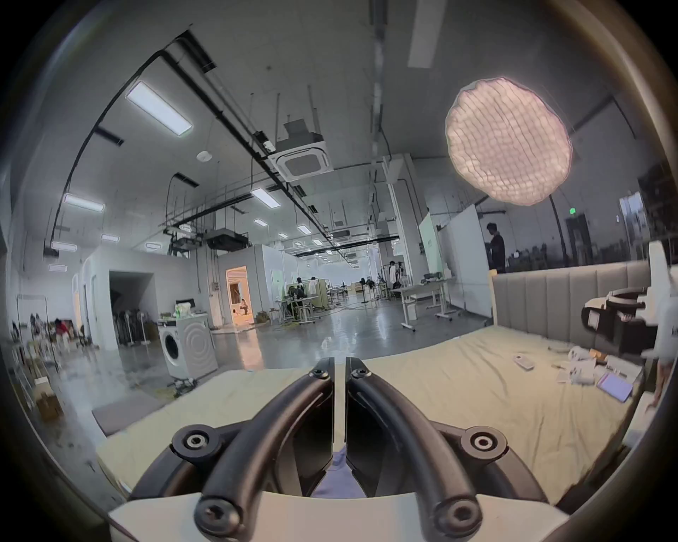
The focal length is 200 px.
Compare the point at (184, 321) with the point at (441, 409): which one is closer to the camera?
[A] the point at (184, 321) [B] the point at (441, 409)
Answer: [B]
Estimate the distance from the camera to the point at (319, 343).
[A] 3.55 m [B] 0.75 m [C] 1.63 m
Answer: [A]
Depth-wise, the point at (438, 133) or the point at (447, 415): which comes first?
[A] the point at (447, 415) [B] the point at (438, 133)
Answer: [A]
